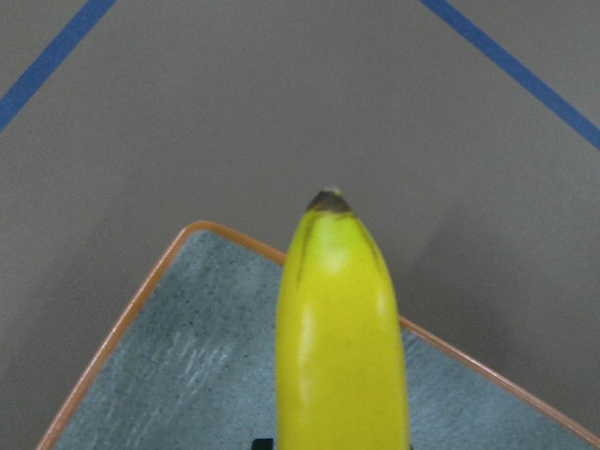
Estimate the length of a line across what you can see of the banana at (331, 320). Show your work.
Real span ≈ 3.6 cm
Opposite edges: (277, 322), (396, 318)
Span in the image = sqrt((396 - 277)^2 + (322 - 318)^2) = 119 px
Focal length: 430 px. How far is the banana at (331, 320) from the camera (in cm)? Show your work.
Depth = focal length * real span / span in the image = 430 * 3.6 / 119 = 13.0 cm
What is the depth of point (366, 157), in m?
0.229
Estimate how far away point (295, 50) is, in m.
0.228
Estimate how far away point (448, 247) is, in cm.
23.2
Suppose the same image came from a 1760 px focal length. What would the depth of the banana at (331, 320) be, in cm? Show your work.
Depth = focal length * real span / span in the image = 1760 * 3.6 / 119 = 53.2 cm
